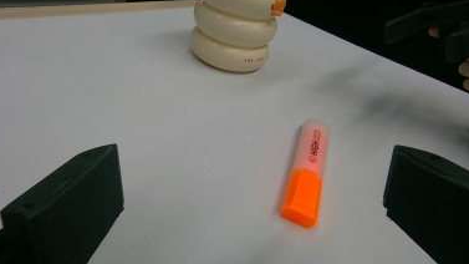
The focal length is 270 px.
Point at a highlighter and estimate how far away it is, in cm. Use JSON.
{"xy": [299, 211], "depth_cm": 18.0}
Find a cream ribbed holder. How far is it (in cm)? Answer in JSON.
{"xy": [236, 10], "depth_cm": 28.6}
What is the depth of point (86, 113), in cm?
22.5
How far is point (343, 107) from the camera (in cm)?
33.1
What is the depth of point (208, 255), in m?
0.16
